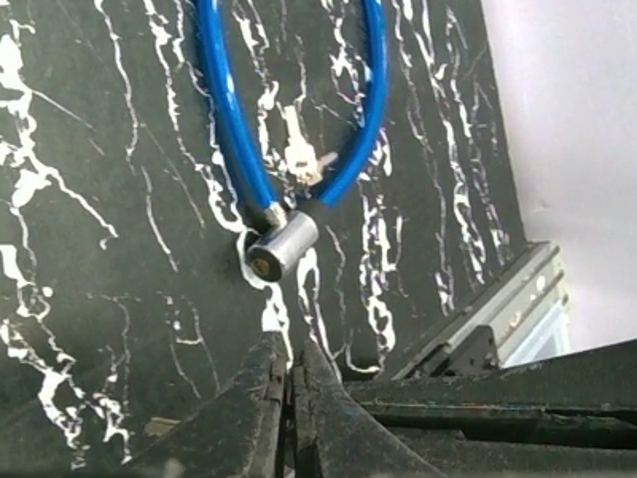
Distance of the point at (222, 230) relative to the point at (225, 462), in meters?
about 0.299 m
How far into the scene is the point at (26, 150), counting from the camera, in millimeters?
about 287 mm
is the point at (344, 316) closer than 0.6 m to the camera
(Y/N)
Y
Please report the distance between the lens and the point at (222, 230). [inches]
about 14.7 in
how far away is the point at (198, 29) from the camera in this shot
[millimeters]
about 368 mm
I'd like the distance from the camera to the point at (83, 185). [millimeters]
about 307 mm
